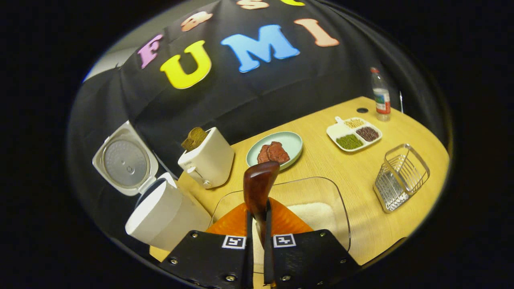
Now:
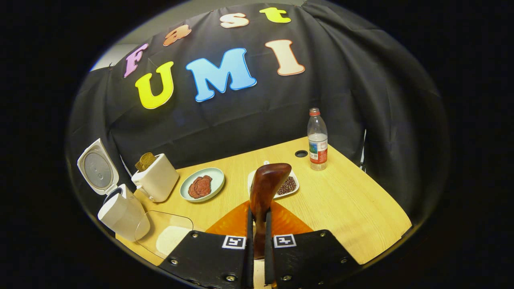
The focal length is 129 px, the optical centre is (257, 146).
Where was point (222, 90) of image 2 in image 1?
[267, 59]
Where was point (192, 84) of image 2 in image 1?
[232, 57]
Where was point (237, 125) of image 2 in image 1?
[290, 92]
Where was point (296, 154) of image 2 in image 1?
[358, 111]
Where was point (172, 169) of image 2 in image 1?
[226, 144]
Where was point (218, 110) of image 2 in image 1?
[265, 80]
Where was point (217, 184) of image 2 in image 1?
[296, 146]
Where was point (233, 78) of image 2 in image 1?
[276, 49]
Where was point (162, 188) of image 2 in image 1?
[220, 167]
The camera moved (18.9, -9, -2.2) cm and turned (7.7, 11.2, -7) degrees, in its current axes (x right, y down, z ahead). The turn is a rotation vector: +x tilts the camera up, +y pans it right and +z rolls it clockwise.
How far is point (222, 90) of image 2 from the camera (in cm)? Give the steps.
In image 1: (267, 59)
Lens distortion: too large to triangulate
Depth by eye ~ 60.7 cm
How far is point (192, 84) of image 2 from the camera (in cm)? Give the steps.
In image 1: (232, 57)
Lens distortion: too large to triangulate
Depth by eye ~ 58.0 cm
